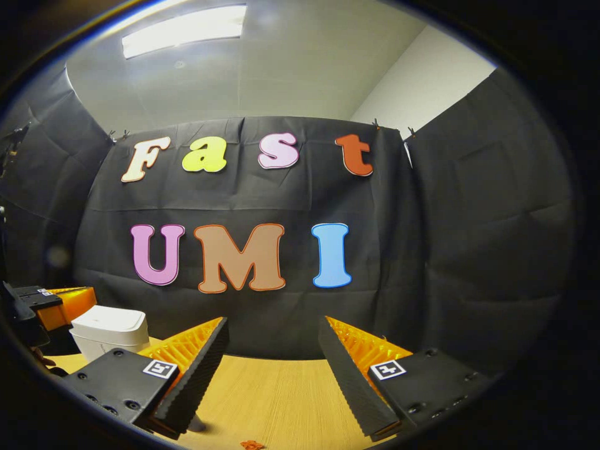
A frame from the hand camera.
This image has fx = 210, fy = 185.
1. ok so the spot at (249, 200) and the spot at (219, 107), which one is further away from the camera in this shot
the spot at (219, 107)
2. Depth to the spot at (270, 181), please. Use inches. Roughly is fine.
~35 in
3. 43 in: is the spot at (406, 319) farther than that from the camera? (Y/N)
N
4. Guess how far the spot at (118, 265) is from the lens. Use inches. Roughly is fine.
~26 in
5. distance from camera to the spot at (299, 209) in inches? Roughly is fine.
~33 in
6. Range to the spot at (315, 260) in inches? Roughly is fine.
~31 in
